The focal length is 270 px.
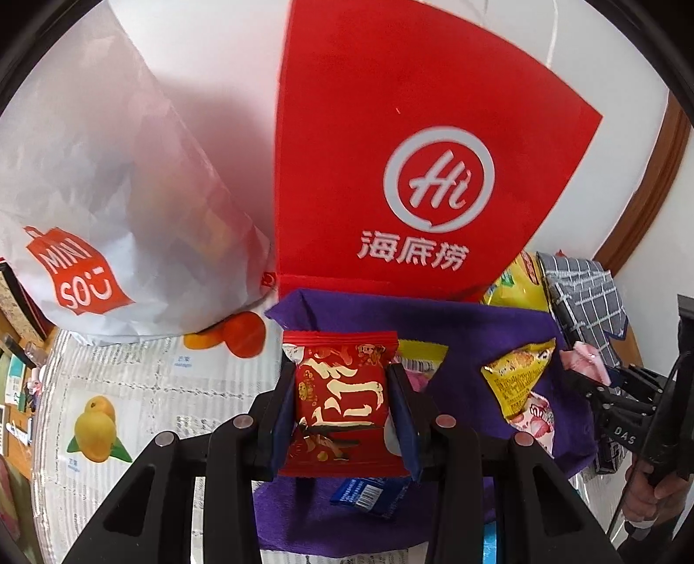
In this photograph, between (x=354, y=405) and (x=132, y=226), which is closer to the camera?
(x=354, y=405)

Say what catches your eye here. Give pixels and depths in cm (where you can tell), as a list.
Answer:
- desk (142, 391): 16.8 cm
- strawberry-print packet (533, 421): 18.5 cm
- small blue packet (363, 494): 14.1 cm
- yellow packet (519, 379): 20.3 cm
- red bag (414, 150): 15.0 cm
- white bag (106, 194)

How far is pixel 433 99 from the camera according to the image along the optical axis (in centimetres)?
12.3

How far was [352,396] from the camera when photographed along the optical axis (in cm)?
9.2

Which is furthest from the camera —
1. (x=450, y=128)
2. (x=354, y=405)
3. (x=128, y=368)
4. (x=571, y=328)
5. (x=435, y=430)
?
(x=571, y=328)

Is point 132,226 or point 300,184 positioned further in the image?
point 300,184

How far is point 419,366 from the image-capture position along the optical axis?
0.182 meters

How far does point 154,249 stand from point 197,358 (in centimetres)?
11.5

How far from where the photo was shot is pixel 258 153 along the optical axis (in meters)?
0.231

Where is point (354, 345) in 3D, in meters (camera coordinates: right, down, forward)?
(0.003, 0.027, 0.113)

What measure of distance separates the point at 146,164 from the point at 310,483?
22.2 cm

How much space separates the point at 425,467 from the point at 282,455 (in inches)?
1.74

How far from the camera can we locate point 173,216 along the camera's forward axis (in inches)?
5.40

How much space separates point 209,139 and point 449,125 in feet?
0.689

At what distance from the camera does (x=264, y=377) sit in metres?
0.208

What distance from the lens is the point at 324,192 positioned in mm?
170

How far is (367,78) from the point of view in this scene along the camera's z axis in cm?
11.3

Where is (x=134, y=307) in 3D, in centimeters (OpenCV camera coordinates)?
(-15.6, 1.5, 15.2)
